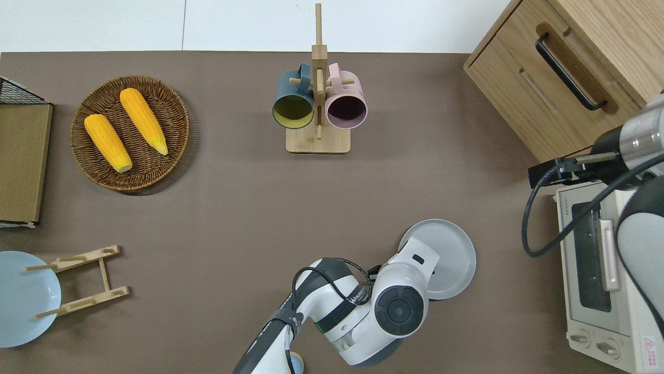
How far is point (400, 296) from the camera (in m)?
0.503
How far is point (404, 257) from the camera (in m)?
0.641
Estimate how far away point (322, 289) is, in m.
0.549
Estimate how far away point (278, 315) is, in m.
0.499
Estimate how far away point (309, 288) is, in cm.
54.2
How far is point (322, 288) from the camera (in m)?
0.550
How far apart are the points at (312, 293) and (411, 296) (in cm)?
14.5
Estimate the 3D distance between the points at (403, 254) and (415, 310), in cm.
15.4
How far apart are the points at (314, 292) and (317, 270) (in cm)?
3.5
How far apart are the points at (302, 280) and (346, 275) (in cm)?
7.2
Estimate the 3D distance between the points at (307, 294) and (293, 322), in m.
0.051
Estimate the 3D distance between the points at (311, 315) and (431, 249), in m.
0.242
